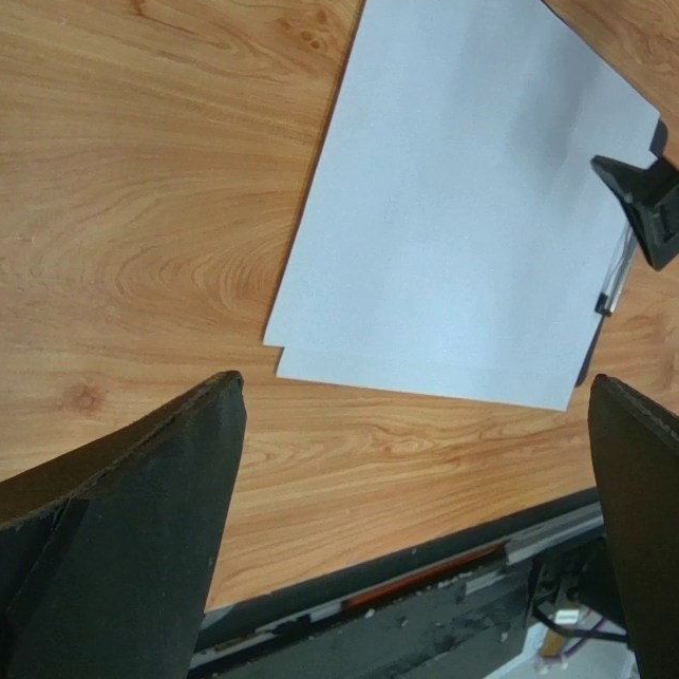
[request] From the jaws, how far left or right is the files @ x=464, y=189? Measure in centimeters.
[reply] 2.4 cm right.
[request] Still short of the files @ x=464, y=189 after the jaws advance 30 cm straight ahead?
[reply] No.
